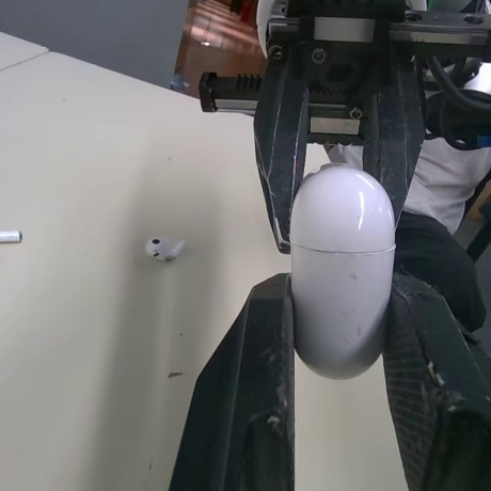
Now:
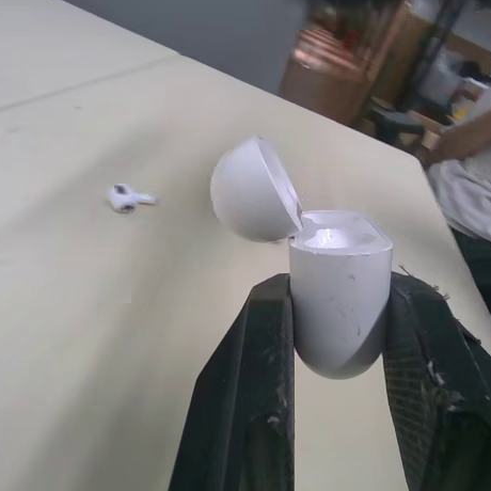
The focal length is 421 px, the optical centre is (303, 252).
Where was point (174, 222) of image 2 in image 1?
[45, 259]
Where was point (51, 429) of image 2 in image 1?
out of view
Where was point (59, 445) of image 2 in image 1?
out of view
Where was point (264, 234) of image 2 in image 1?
moved
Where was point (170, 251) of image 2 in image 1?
[41, 295]
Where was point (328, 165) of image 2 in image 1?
[224, 162]
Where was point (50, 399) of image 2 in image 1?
out of view
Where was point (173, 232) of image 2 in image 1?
[44, 271]
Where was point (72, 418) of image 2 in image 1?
out of view
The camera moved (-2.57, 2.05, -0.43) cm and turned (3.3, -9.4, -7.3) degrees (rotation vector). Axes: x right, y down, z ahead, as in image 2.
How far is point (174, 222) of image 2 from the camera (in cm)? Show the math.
In image 1: (45, 259)
Lens distortion: small
Corrected for the turn = (45, 259) rotated by (-3.3, 9.4, 7.3) degrees = (131, 256)
Shift in x = 131 − 174 = -43 px
Pixels from centre = 131 − 303 = -172 px
Depth = (focal length × move right − pixels from centre × move ahead) / shift = (421 × (-2.57) − (-172) × (-0.43)) / (-43) = (-1081.97 − 73.96) / (-43) = -1155.93 / (-43) = 26.9 cm
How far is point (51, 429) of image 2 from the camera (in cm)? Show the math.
In image 1: out of view, so can't triangulate
Estimated depth ≈ 13.8 cm
